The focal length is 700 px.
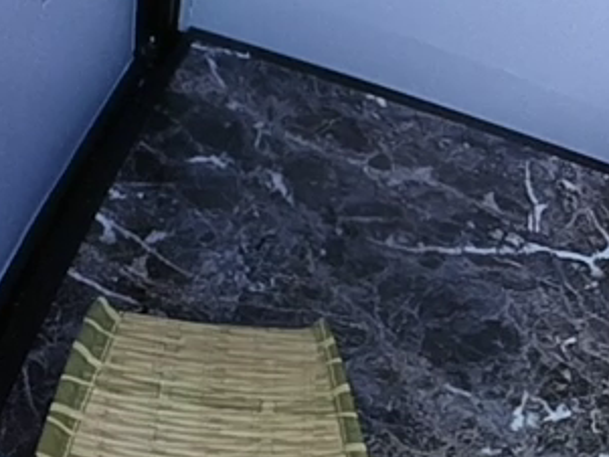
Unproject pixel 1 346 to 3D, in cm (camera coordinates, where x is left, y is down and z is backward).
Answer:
(18.6, 7.5, -39.7)

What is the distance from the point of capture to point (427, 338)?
0.417m

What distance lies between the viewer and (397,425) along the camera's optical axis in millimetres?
380

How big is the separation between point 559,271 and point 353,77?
23.2 centimetres

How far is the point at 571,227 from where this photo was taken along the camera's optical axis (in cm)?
49.7

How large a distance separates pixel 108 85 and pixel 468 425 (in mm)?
354

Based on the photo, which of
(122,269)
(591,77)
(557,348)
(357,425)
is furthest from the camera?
(591,77)

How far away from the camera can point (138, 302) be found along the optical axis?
39.3cm

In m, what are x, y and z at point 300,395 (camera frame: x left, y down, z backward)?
(0.003, 0.086, -0.351)

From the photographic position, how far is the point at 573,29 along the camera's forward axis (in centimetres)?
48.2

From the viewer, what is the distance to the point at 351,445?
1.096 feet

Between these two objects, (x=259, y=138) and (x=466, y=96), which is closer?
(x=259, y=138)

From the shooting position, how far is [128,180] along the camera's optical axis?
0.441 m

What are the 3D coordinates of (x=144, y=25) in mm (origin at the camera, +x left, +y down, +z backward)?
(130, -160, -531)

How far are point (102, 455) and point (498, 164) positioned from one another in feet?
1.174

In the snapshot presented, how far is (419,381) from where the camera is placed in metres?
0.400

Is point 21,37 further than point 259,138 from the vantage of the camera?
No

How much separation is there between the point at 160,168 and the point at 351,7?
7.70 inches

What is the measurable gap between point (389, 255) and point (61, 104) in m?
0.239

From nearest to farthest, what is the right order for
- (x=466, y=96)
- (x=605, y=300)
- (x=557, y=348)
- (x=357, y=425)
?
(x=357, y=425), (x=557, y=348), (x=605, y=300), (x=466, y=96)

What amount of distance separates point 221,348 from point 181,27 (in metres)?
0.310

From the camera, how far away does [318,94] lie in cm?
52.5

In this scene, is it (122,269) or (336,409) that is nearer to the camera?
(336,409)
